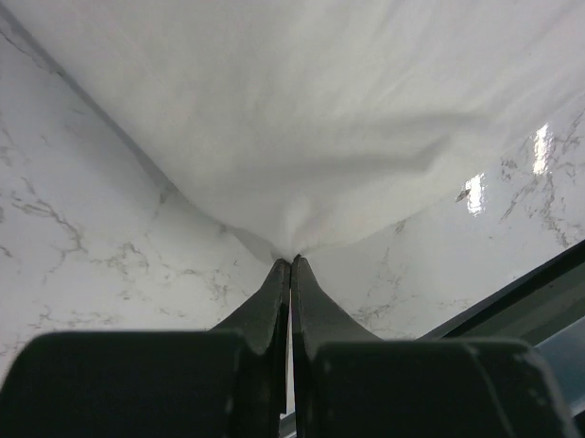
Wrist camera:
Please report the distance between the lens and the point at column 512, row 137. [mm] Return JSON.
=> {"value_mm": 218}
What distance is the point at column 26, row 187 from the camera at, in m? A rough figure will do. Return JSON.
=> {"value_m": 0.14}
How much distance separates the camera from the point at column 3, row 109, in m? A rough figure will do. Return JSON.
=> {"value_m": 0.13}
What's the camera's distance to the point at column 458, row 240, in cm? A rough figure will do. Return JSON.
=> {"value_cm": 26}
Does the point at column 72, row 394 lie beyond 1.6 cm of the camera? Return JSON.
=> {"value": true}
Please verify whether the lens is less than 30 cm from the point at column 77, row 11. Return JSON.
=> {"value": true}
